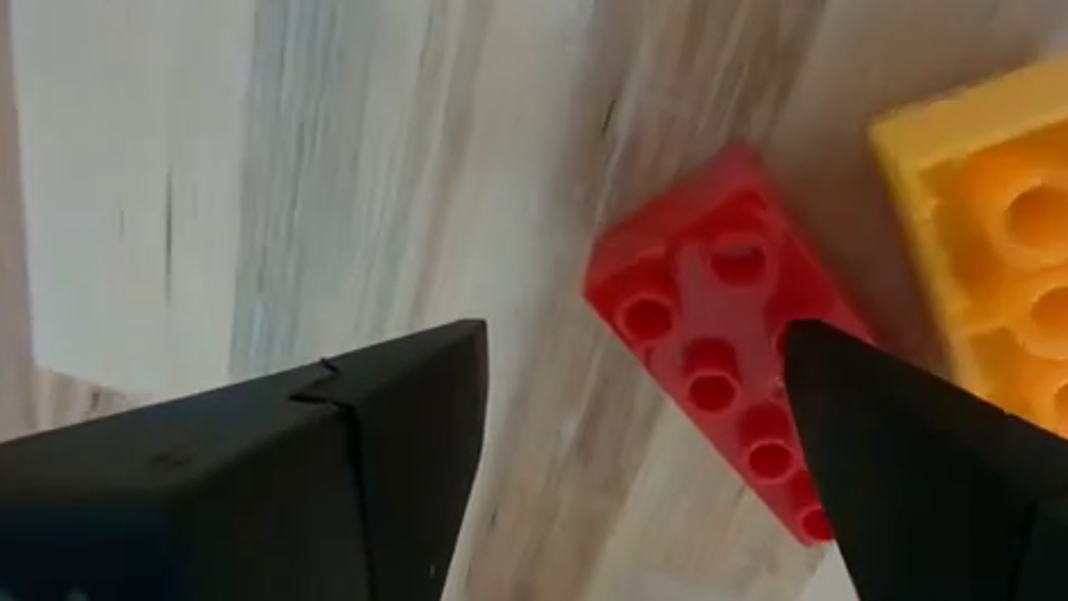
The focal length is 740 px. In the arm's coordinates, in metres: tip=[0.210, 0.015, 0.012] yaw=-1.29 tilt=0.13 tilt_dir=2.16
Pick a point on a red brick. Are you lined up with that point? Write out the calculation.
Red brick: at (723, 369)
Where the gripper would land: (642, 344)
Error right in the image ≈ 0.012 m
Error up in the image ≈ -0.002 m
Image right, in the arm's axes = (cos(yaw), sin(yaw)) = (cos(-1.29), sin(-1.29)) = (0.277, -0.961)
Image up, in the arm's axes = (-sin(yaw), cos(yaw)) = (0.961, 0.277)
Move = error right × image right + error up × image up = 0.012 × (0.277, -0.961) + (-0.002) × (0.961, 0.277) = (0.001, -0.012) m
Target = tip + move = (0.210, 0.015) + (0.001, -0.012) = (0.211, 0.003) m
Distance to move = √(0.001² + (-0.012)²) = 0.012 m
Lined up (within 0.02 m)? 0.012 < 0.02, so yes
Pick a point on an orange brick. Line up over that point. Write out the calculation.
Orange brick: at (1043, 254)
Where the gripper would land: (642, 344)
Error right in the image ≈ 0.051 m
Error up in the image ≈ 0.020 m
Image right, in the arm's axes = (cos(yaw), sin(yaw)) = (cos(-1.29), sin(-1.29)) = (0.277, -0.961)
Image up, in the arm's axes = (-sin(yaw), cos(yaw)) = (0.961, 0.277)
Move = error right × image right + error up × image up = 0.051 × (0.277, -0.961) + 0.020 × (0.961, 0.277) = (0.033, -0.043) m
Target = tip + move = (0.210, 0.015) + (0.033, -0.043) = (0.243, -0.028) m
Distance to move = √(0.033² + (-0.043)²) = 0.054 m
Lined up to begin with (within 0.02 m)? 0.054 ≥ 0.02, so no
